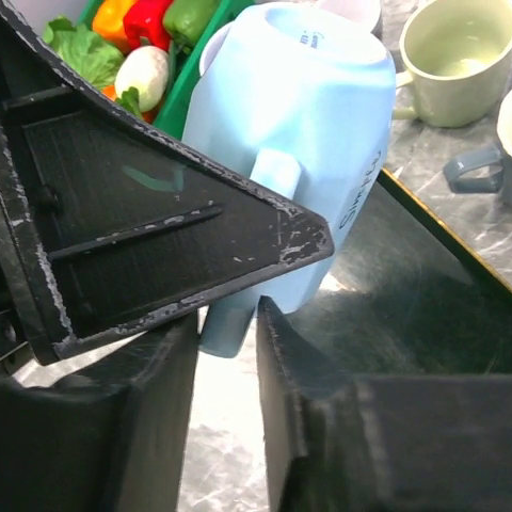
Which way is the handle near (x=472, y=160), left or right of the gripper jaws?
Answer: Right
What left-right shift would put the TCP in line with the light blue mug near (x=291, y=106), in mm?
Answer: 20 millimetres to the right
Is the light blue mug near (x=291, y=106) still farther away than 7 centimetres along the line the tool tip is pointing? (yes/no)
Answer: No
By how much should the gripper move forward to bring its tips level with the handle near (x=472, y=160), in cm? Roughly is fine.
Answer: Approximately 16 centimetres
